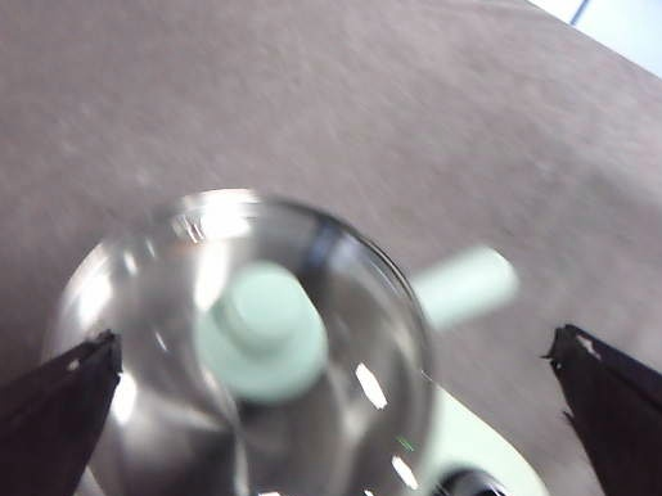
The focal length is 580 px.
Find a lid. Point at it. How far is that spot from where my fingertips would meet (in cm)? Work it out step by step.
Where the fingertips would meet: at (343, 346), depth ≈ 12.3 cm
Lid: at (273, 395), depth ≈ 21.8 cm
Forward = object depth - fingertip depth = 21.8 - 12.3 = 9.5 cm
Right of the fingertips ≈ -2.6 cm
Down from the fingertips ≈ 4.1 cm
Total distance = sqrt(forward^2 + right^2 + down^2) = sqrt(9.5^2 + (-2.6)^2 + 4.1^2) = 10.7 cm
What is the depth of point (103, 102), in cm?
49.5
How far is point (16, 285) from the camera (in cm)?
38.3
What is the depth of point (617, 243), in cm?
53.3
